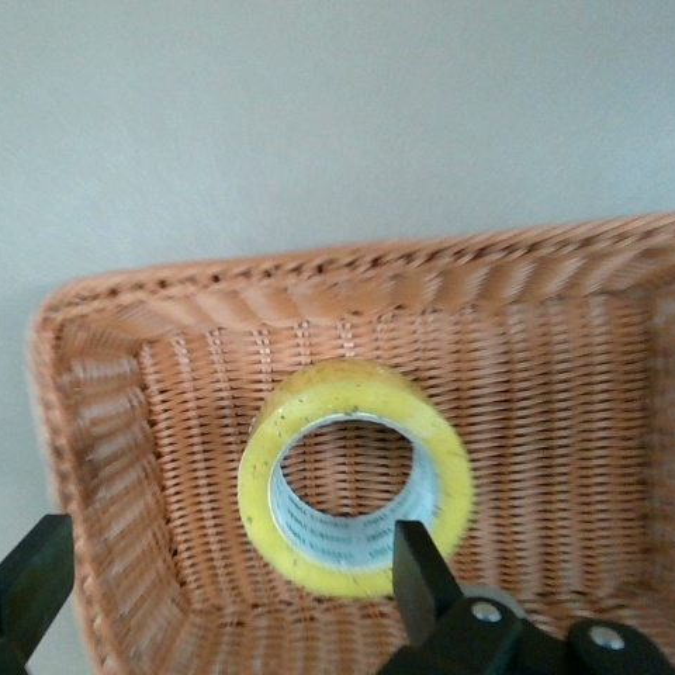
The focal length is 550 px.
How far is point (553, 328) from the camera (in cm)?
29.2
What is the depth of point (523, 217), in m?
0.291
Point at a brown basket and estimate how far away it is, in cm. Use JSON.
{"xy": [560, 343], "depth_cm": 29.3}
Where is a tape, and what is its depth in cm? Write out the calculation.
Position in the image: (331, 554)
Opposite edges: (251, 542), (442, 417)
Apparent size = √((442 − 251)² + (542 − 417)²) = 228 px
True size ≈ 11.0 cm
Depth = focal length × true size ÷ apparent size = 550 × 11.0 ÷ 228 = 26.5 cm
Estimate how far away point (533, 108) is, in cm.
28.0
